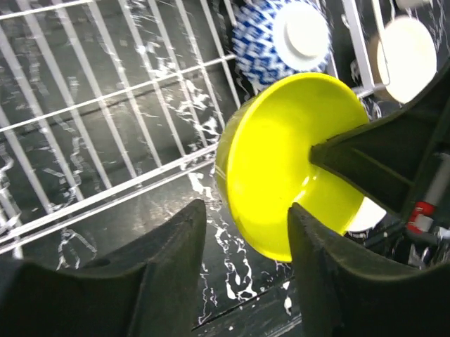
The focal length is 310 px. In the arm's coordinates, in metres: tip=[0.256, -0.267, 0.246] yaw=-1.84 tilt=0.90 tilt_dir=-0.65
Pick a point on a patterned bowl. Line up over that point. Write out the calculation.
Patterned bowl: at (281, 31)
Where the gripper would land: (238, 204)
Gap right in the image ≈ 0.097 m
Gap up in the image ≈ 0.146 m
Image right, in the arm's axes = (cos(yaw), sin(yaw)) = (cos(-1.84), sin(-1.84)) = (-0.266, -0.964)
Image up, in the arm's axes = (-sin(yaw), cos(yaw)) = (0.964, -0.266)
Move = gap right × image right + gap up × image up = 0.097 × (-0.266, -0.964) + 0.146 × (0.964, -0.266) = (0.115, -0.132) m
New position = tip + move = (0.256, -0.267) + (0.115, -0.132) = (0.371, -0.399) m
Distance to move = √(0.115² + (-0.132)²) = 0.175 m
Lined up before the move (within 0.02 m)? 0.175 ≥ 0.02, so no
